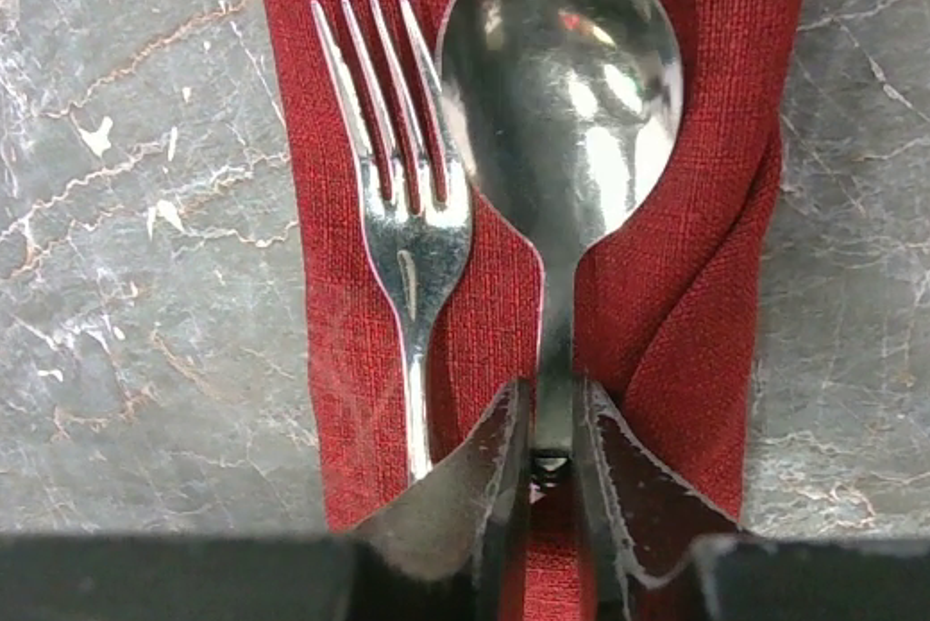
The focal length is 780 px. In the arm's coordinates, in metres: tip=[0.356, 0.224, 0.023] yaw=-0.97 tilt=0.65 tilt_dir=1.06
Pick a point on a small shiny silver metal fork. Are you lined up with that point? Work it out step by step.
Small shiny silver metal fork: at (405, 237)
Spot straight below the gripper: (552, 397)
Gap right in the picture ≈ -0.031 m
Gap up in the picture ≈ 0.030 m
Picture right, in the arm's axes = (cos(yaw), sin(yaw)) = (cos(-0.97), sin(-0.97)) = (0.565, -0.825)
Picture up, in the arm's axes = (-sin(yaw), cos(yaw)) = (0.825, 0.565)
Move = gap right * picture right + gap up * picture up = -0.031 * (0.565, -0.825) + 0.030 * (0.825, 0.565) = (0.007, 0.043) m
New position = tip + move = (0.356, 0.224) + (0.007, 0.043) = (0.363, 0.267) m
Length of the move = sqrt(0.007^2 + 0.043^2) = 0.044 m
Lined up (within 0.02 m)? 0.044 >= 0.02, so no
